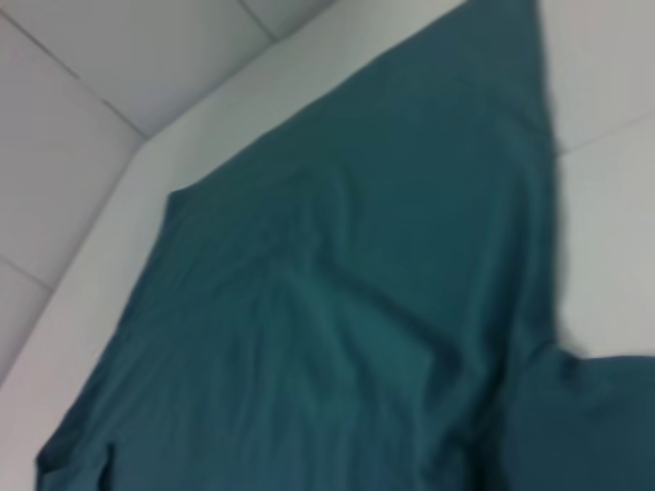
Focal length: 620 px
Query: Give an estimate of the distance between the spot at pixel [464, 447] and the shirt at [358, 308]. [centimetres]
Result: 14.6 centimetres
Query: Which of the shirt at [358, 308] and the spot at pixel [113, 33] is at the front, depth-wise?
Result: the shirt at [358, 308]
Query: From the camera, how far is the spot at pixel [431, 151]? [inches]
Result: 18.9 inches
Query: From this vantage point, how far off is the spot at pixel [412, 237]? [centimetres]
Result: 42.7 centimetres
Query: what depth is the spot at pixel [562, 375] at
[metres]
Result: 0.281 metres
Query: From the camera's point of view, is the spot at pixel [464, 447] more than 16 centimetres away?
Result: yes
